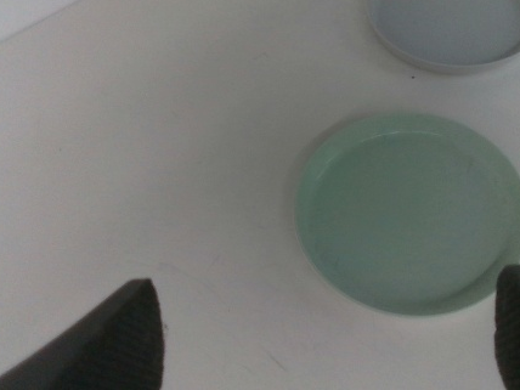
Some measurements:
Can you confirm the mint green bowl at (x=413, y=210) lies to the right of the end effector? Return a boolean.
True
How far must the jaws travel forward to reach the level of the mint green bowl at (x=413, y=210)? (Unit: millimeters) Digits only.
335
